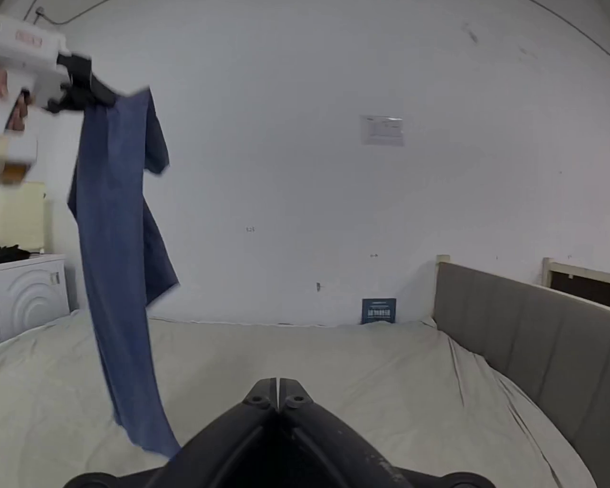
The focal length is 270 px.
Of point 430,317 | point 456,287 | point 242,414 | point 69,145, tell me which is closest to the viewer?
point 242,414

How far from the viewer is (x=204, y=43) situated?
4.147 feet

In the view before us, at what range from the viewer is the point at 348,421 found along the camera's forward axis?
52.4 centimetres

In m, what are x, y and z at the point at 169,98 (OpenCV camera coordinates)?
(-0.757, -0.857, 1.287)

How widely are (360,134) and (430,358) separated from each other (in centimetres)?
104.8

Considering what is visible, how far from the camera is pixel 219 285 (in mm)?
1316

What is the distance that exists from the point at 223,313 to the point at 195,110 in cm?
111.2

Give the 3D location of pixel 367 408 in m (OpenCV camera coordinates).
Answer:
(0.160, 0.397, 0.567)

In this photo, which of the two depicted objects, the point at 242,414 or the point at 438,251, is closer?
the point at 242,414

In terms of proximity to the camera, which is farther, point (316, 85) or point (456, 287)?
point (316, 85)

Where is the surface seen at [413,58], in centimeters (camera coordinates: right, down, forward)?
(62.9, -105.9, 123.6)

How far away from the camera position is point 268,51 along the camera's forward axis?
1.258 metres

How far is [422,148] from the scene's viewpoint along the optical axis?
1263 millimetres

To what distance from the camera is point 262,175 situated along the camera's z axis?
1.295m

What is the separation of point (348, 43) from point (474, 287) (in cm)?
137.5

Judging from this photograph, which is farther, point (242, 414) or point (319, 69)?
point (319, 69)

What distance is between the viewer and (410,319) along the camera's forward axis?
128.8 centimetres

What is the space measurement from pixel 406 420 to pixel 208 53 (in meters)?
1.874

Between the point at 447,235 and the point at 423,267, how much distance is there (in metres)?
0.209

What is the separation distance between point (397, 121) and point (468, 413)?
1286mm

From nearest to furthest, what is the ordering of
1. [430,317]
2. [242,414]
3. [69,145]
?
[242,414], [430,317], [69,145]

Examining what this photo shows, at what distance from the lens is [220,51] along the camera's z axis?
4.149ft

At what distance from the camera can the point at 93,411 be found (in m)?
0.436
